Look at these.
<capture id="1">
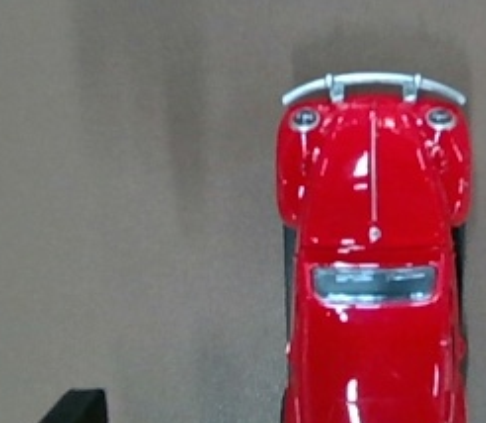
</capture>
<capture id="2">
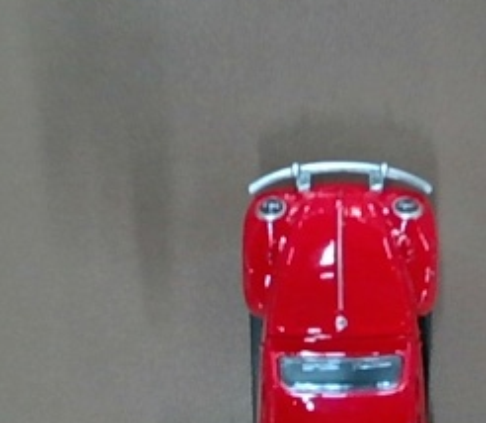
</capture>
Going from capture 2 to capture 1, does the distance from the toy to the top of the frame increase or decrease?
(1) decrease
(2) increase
1
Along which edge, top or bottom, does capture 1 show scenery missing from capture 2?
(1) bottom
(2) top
1
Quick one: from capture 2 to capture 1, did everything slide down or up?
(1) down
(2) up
2
